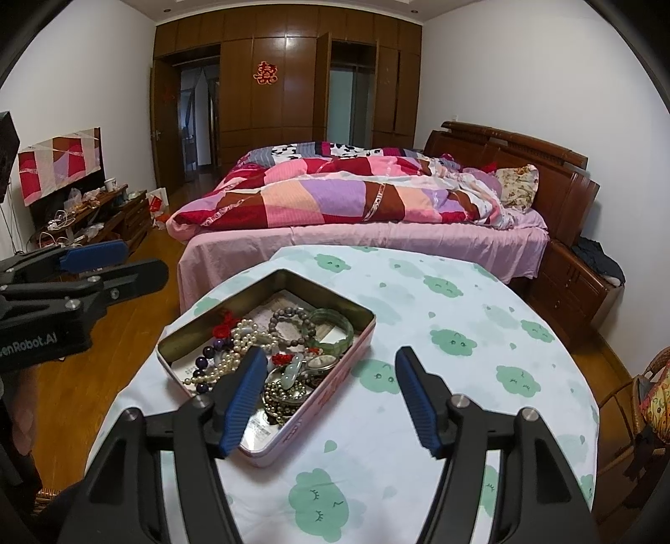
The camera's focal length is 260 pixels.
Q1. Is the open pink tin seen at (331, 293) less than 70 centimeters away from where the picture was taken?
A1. Yep.

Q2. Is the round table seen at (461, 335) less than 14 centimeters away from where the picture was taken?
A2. Nope.

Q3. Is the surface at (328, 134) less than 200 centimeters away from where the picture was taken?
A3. Nope.

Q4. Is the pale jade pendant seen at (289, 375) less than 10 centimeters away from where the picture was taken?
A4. Nope.

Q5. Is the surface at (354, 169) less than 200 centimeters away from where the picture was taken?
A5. Yep.

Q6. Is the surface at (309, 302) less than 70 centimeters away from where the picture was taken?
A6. Yep.

